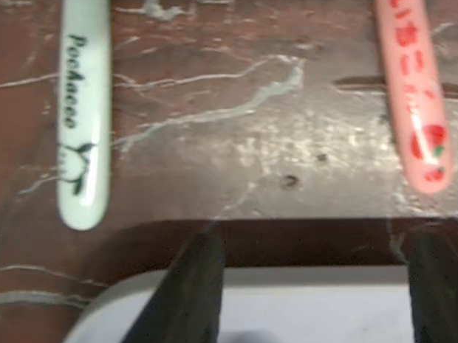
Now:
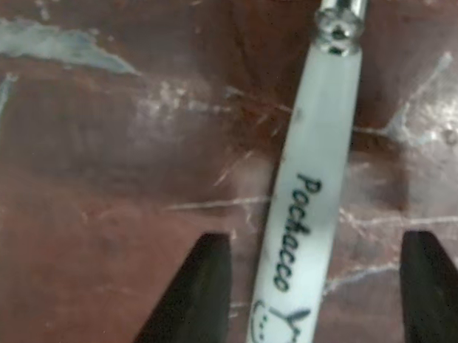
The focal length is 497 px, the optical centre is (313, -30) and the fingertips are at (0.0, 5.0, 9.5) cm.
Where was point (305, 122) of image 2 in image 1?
out of view
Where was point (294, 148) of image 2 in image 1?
[67, 17]
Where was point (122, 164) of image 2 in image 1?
out of view
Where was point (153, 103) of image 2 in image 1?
out of view
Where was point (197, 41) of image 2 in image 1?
out of view
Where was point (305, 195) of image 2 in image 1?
[76, 49]
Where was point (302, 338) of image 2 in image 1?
[93, 167]
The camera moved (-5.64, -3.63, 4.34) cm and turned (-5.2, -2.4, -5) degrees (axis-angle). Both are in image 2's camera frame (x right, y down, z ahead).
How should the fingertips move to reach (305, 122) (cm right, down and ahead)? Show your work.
Same point in image 1: out of view, so can't triangulate
Depth: about 8.9 cm
Right of the camera: about -0.1 cm
Down from the camera: about 2.5 cm
From the fingertips = (right, down, depth) - fingertips = (-0.1, 2.5, 8.9) - (0.0, 5.0, 9.5) = (-0.1, -2.5, -0.6) cm
Between the fingers? no
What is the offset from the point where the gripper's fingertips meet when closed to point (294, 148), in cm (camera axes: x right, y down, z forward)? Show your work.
Same point in image 1: (67, 17)
Lens distortion: small
With the camera's turn undone = (67, 17) rotated by (5.2, 2.4, 5) degrees = (92, -49)
Shift in x = 92 - 294 = -202 px
Pixels from centre = 92 - 313 = -221 px
Depth = (focal length * move right - pixels from centre * move ahead) / shift = (497 * (-5.64) - (-221) * 4.34) / (-202) = (-2803.08 - (-959.14)) / (-202) = -1843.94 / (-202) = 9.1 cm
Right of the camera: about -0.4 cm
Down from the camera: about 3.1 cm
From the fingertips = (right, down, depth) - fingertips = (-0.4, 3.1, 9.1) - (0.0, 5.0, 9.5) = (-0.4, -1.9, -0.4) cm
Between the fingers? no
